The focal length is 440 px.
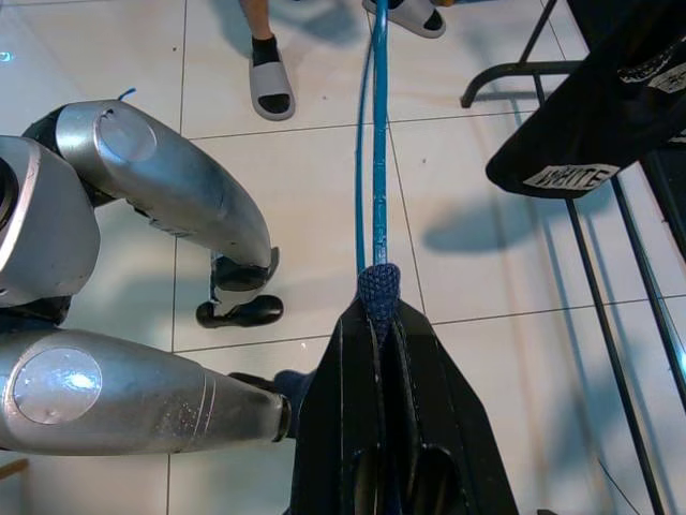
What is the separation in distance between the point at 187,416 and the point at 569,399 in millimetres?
723

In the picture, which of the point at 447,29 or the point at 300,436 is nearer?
the point at 300,436

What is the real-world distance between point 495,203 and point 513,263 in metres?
0.134

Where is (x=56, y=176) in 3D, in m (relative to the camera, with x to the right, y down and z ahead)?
(-0.191, -0.052, 0.289)

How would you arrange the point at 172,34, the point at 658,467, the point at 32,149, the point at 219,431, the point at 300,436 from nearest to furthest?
the point at 300,436 → the point at 32,149 → the point at 219,431 → the point at 658,467 → the point at 172,34

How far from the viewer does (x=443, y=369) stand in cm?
7.8

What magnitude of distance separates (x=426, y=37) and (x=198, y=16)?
57.8cm

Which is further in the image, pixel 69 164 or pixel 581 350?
pixel 581 350

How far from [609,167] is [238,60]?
2.818 feet

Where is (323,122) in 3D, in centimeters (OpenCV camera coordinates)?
(-4.3, -29.7, 98.8)

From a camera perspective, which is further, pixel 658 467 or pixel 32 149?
pixel 658 467

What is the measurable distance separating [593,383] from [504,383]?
0.566ft

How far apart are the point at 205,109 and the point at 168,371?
78.2 centimetres

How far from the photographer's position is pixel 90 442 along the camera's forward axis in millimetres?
307

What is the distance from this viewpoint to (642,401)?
809 millimetres

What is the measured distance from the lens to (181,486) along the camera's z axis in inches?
28.98

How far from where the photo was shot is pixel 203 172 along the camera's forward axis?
0.408 meters

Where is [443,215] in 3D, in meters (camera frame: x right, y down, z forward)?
(0.210, -0.080, 0.902)

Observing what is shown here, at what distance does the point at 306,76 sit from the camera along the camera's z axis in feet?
3.402

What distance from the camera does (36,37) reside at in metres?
1.069

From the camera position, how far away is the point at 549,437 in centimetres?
78.9

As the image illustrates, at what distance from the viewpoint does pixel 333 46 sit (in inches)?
42.49

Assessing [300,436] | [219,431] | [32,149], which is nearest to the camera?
[300,436]
